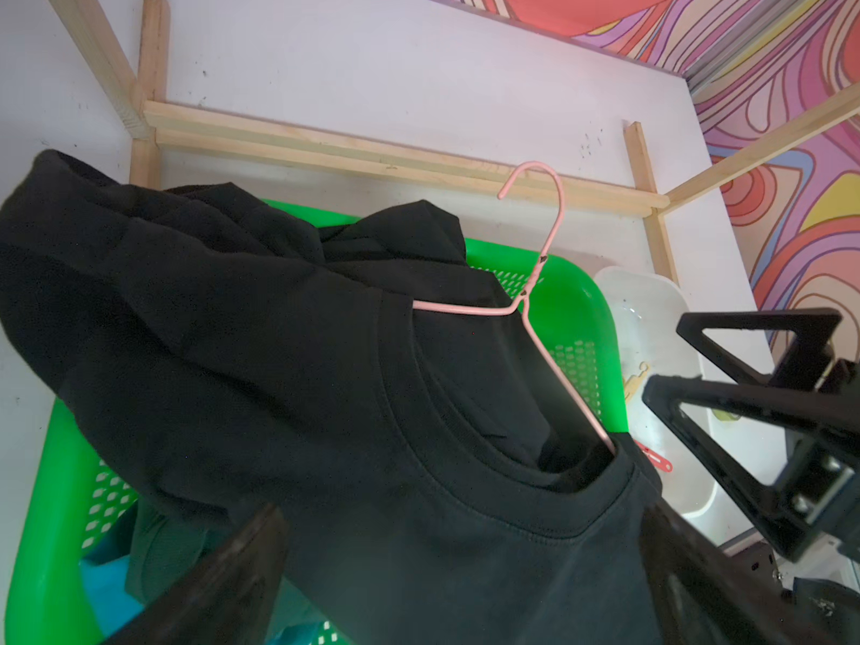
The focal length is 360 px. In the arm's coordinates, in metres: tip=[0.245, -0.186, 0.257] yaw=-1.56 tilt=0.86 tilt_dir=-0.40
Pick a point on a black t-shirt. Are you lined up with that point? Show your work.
Black t-shirt: pixel (224, 334)
Spot straight below the gripper: (378, 484)
Gap right in the image ≈ -0.075 m
Gap up in the image ≈ 0.065 m
Image right, in the arm's axes = (cos(yaw), sin(yaw)) = (cos(-1.56), sin(-1.56)) = (0.011, -1.000)
Image up, in the arm's axes = (-sin(yaw), cos(yaw)) = (1.000, 0.011)
Move = gap right × image right + gap up × image up = -0.075 × (0.011, -1.000) + 0.065 × (1.000, 0.011) = (0.064, 0.076) m
New position = tip + move = (0.245, -0.186) + (0.064, 0.076) = (0.309, -0.110) m
Length of the move = √(0.064² + 0.076²) = 0.099 m
Lined up (within 0.02 m)? 0.099 ≥ 0.02, so no
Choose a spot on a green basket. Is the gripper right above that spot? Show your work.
Green basket: pixel (80, 496)
Spot straight below the gripper: (378, 484)
Gap right in the image ≈ -0.132 m
Gap up in the image ≈ -0.006 m
Image right, in the arm's axes = (cos(yaw), sin(yaw)) = (cos(-1.56), sin(-1.56)) = (0.011, -1.000)
Image up, in the arm's axes = (-sin(yaw), cos(yaw)) = (1.000, 0.011)
Move = gap right × image right + gap up × image up = -0.132 × (0.011, -1.000) + (-0.006) × (1.000, 0.011) = (-0.007, 0.132) m
New position = tip + move = (0.245, -0.186) + (-0.007, 0.132) = (0.238, -0.054) m
Length of the move = √((-0.007)² + 0.132²) = 0.132 m
Lined up (within 0.02 m)? 0.132 ≥ 0.02, so no
